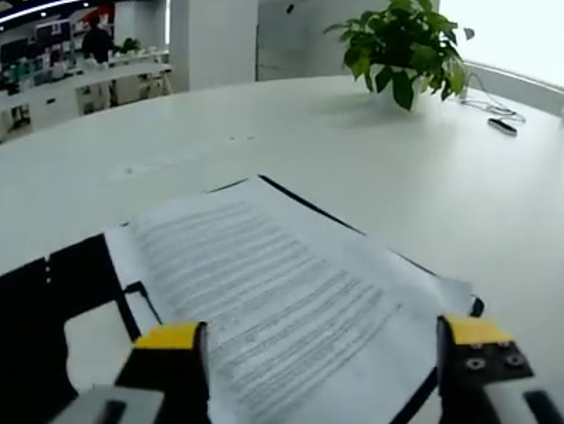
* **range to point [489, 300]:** 20.9 cm
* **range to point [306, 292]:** 22.5 cm
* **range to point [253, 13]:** 248.6 cm
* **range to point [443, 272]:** 24.5 cm
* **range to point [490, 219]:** 31.2 cm
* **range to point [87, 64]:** 230.6 cm
